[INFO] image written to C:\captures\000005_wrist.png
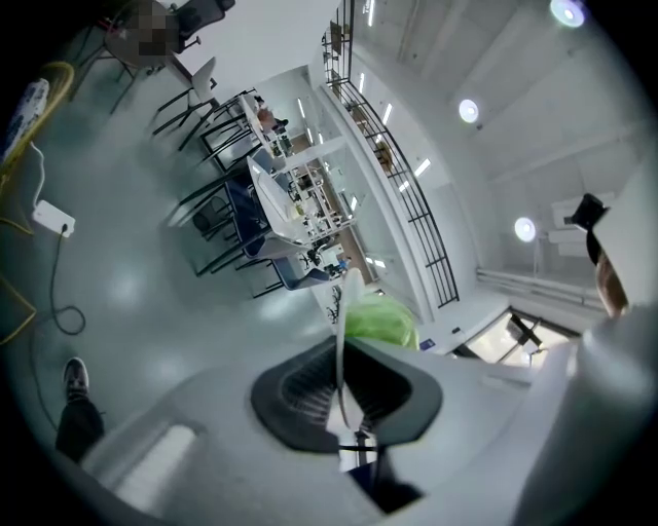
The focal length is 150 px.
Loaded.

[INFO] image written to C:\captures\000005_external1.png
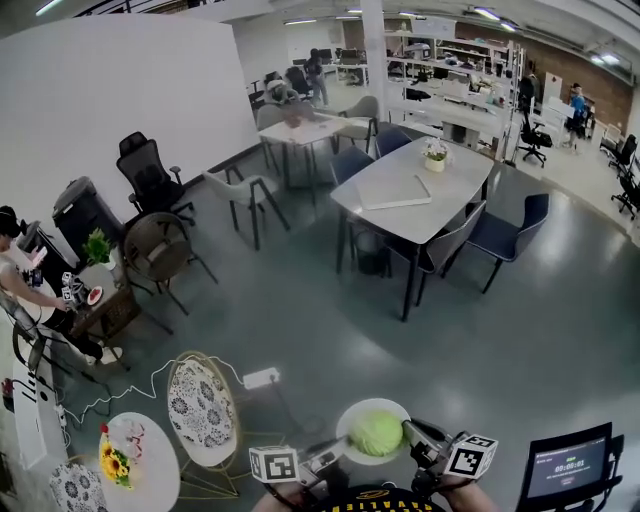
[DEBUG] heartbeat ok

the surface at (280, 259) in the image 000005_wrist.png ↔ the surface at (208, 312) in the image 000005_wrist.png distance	0.83 meters
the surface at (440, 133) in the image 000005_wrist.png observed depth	3.13 meters
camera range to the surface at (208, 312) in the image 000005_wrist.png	0.94 meters
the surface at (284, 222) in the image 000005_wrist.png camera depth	1.22 meters
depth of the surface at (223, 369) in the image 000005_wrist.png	0.82 meters
